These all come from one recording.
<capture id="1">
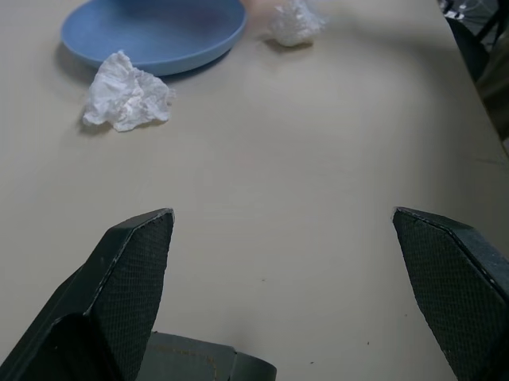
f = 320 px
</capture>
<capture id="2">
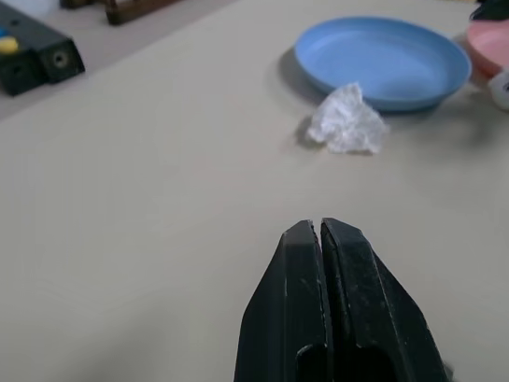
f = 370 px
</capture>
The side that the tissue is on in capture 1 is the left.
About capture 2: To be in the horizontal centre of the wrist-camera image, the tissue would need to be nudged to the left.
